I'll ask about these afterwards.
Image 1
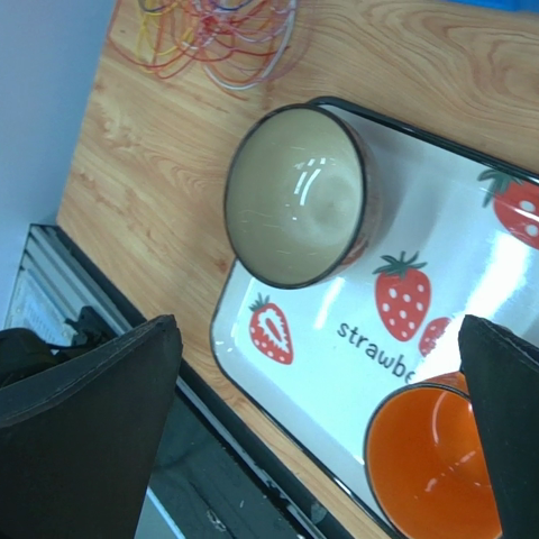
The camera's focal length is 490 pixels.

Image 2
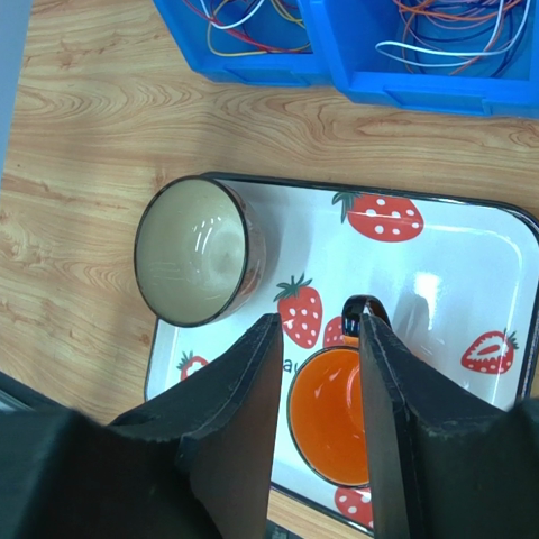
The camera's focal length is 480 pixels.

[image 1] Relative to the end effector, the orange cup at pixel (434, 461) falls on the right.
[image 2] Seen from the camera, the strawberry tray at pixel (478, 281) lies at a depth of 35.4 centimetres.
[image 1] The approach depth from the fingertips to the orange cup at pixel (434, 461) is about 2.1 centimetres.
